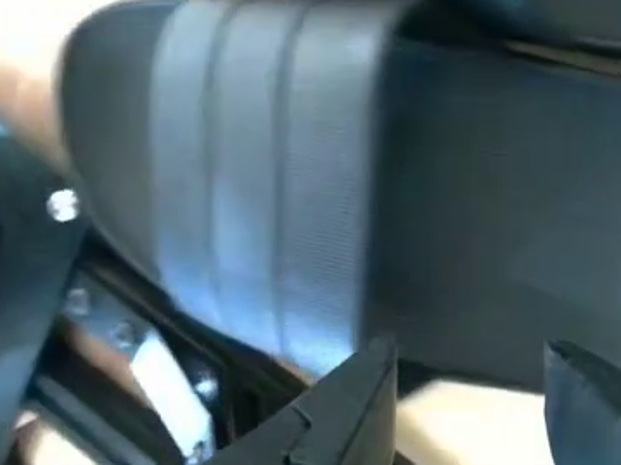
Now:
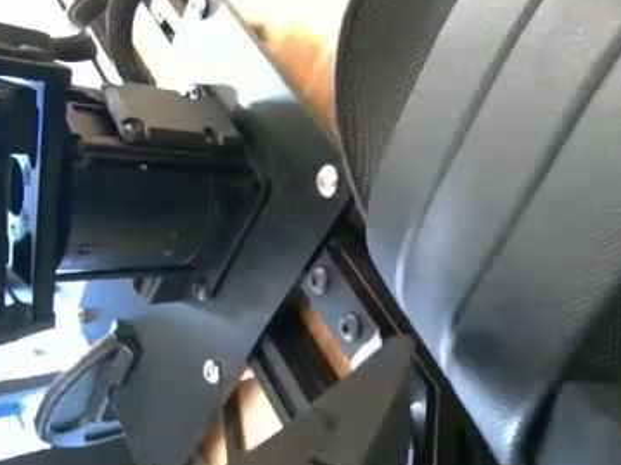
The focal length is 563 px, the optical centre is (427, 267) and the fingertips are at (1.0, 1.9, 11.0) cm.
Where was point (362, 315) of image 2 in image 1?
[134, 319]
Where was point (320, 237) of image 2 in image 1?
[70, 261]
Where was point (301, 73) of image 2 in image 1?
[4, 101]
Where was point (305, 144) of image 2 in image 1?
[26, 174]
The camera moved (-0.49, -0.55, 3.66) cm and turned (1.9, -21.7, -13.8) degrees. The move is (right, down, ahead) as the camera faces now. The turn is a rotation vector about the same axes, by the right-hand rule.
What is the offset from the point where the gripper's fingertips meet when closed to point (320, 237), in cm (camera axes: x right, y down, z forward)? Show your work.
Match in image 1: (70, 261)
Lens distortion: small
Without the rotation = (70, 261) rotated by (-1.9, 21.7, 13.8) degrees = (327, 230)
Parallax in x = 327 - 320 = 7 px, too small to triangulate
Depth: about 19.5 cm
Right of the camera = (x - centre x) * depth / focal length = (320 - 427) * 19.5 / 563 = -3.7 cm
Down from the camera = (y - centre y) * depth / focal length = (237 - 267) * 19.5 / 563 = -1.0 cm
From the fingertips = (right, down, depth) - fingertips = (-3.7, -1.0, 19.5) - (1.0, 1.9, 11.0) = (-4.7, -2.9, 8.5) cm
Between the fingers? no
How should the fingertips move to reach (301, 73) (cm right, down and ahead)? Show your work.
Match in image 1: (4, 101)
Lens distortion: small, but the parallax is too slight for a reliable depth
Depth: about 22.2 cm
Right of the camera = (x - centre x) * depth / focal length = (301 - 427) * 22.2 / 563 = -5.0 cm
Down from the camera = (y - centre y) * depth / focal length = (73 - 267) * 22.2 / 563 = -7.6 cm
From the fingertips = (right, down, depth) - fingertips = (-5.0, -7.6, 22.2) - (1.0, 1.9, 11.0) = (-6.0, -9.5, 11.2) cm
Between the fingers? no
